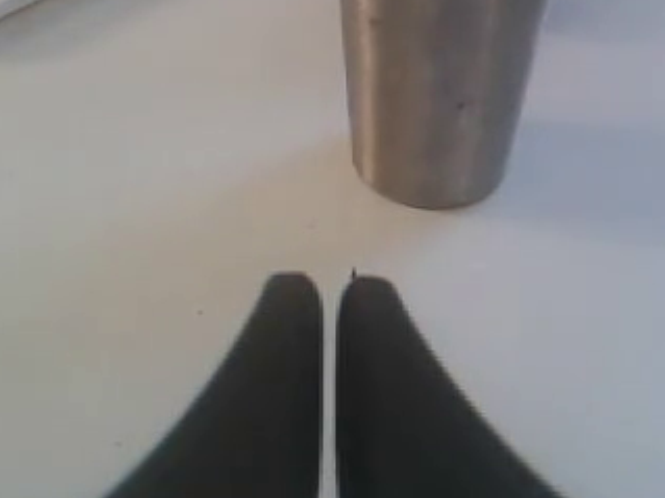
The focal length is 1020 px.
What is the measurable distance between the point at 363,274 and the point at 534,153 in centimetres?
9.7

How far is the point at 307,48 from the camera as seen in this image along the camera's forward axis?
458 millimetres

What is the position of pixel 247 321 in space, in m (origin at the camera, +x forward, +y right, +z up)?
(0.339, -0.028, -0.023)

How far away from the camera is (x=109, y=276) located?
1.162 feet

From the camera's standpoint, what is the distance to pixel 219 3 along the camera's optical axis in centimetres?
48.7

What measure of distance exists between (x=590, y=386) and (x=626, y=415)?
0.043 feet

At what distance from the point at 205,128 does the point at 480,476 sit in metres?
0.345

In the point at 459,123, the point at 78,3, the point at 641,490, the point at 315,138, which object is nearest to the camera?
the point at 641,490

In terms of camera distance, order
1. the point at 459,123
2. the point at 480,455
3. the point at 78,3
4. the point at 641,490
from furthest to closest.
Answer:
1. the point at 78,3
2. the point at 459,123
3. the point at 641,490
4. the point at 480,455

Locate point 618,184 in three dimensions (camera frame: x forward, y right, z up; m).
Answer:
(0.392, 0.108, 0.025)

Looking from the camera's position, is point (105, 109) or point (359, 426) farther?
point (105, 109)

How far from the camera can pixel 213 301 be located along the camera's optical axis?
1.136 ft

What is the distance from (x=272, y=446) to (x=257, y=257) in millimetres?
278

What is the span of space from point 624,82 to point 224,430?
0.389m

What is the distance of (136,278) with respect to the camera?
1.160 feet

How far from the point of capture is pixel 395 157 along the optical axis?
0.365 metres

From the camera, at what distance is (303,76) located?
0.442 m

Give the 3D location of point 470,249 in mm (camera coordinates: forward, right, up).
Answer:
(366, 48, 0)

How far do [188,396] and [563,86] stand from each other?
0.219 metres

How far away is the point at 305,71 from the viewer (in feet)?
1.458

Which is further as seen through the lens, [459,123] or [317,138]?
[317,138]

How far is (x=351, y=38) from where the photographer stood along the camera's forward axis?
0.340m
